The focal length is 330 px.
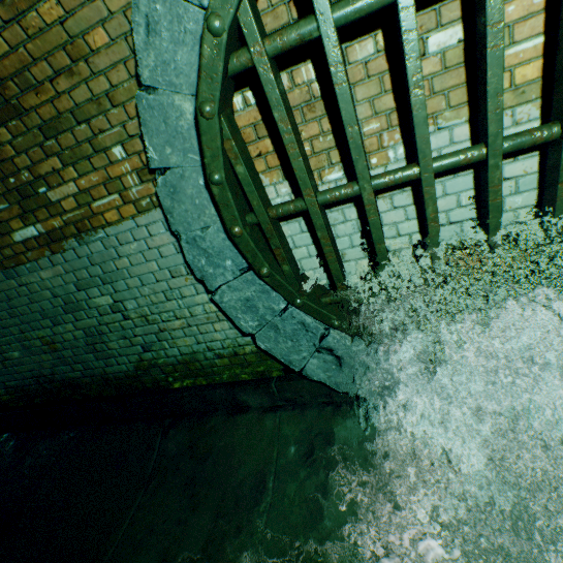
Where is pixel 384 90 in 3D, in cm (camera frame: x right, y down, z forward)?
(57, -105, 185)

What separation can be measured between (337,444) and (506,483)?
112 cm

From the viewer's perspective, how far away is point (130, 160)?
2.42m

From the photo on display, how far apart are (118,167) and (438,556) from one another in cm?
322

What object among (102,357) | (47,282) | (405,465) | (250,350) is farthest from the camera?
(102,357)

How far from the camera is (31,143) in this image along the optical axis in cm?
253

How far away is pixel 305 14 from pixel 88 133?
1.61m

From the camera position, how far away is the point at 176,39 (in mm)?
1728

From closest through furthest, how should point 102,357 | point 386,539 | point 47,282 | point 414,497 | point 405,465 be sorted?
point 386,539 < point 414,497 < point 405,465 < point 47,282 < point 102,357

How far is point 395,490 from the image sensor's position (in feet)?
6.99

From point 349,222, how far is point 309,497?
1981 millimetres

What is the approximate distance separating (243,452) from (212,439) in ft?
1.17

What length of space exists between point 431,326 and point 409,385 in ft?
1.47

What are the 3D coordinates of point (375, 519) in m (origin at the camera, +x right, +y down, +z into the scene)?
(0.61, 1.55, 2.04)

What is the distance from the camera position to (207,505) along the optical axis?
8.41 feet

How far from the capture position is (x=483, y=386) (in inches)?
83.5

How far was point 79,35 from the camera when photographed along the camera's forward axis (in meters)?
2.05

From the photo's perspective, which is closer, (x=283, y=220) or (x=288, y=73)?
(x=288, y=73)

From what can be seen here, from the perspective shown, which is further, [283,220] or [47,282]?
[47,282]

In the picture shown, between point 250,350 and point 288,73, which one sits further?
point 250,350

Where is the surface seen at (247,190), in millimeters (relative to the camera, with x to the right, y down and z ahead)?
(-182, -494, 1857)

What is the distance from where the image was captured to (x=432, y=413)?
2335 millimetres

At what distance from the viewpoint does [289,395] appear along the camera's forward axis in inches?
113
